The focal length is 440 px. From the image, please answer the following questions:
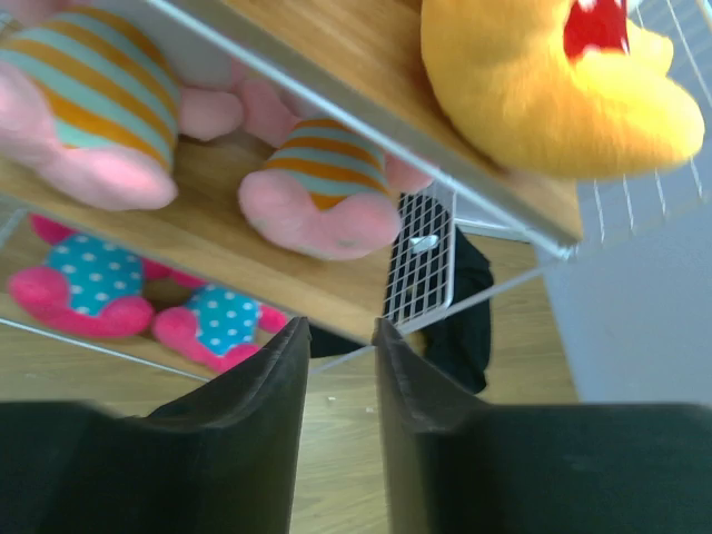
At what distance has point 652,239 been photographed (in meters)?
0.78

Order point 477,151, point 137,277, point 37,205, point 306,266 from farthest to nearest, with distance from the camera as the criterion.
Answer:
point 137,277 → point 306,266 → point 37,205 → point 477,151

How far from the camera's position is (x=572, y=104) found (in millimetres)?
124

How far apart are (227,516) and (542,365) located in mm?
831

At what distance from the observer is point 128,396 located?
1.429ft

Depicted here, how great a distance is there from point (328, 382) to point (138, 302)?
10.13 inches

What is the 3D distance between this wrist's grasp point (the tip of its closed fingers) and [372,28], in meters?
0.11

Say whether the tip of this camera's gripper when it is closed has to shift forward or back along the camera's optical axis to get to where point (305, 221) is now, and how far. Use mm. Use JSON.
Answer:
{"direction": "forward", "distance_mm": 109}

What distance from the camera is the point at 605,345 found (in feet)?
2.73

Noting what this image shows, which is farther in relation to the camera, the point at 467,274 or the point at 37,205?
the point at 467,274

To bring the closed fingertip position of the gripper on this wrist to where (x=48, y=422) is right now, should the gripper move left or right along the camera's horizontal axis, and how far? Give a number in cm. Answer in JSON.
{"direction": "left", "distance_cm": 1.8}

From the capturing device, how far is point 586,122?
12.4 centimetres

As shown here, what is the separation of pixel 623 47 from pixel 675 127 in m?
0.03

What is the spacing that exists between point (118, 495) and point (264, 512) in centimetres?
4.7

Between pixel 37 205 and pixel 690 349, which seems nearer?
pixel 37 205

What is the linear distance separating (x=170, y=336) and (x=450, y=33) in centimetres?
37.1

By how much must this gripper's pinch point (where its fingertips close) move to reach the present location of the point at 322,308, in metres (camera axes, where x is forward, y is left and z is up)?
(0.146, 0.019, -0.006)

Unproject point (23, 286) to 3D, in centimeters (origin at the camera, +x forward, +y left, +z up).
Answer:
(34.1, 26.5, -1.1)

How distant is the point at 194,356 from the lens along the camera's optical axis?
441 mm

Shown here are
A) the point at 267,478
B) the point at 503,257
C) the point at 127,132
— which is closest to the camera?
the point at 267,478

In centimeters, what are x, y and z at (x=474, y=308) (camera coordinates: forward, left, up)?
(70.1, -18.6, -5.8)

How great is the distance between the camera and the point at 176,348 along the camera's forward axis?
427 millimetres

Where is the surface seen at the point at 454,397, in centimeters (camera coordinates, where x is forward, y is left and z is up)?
(8.0, -1.8, -2.3)

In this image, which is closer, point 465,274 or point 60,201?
point 60,201

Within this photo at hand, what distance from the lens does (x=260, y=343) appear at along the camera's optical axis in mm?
492

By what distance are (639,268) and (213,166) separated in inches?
31.18

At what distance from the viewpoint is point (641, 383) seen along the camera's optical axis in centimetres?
77.5
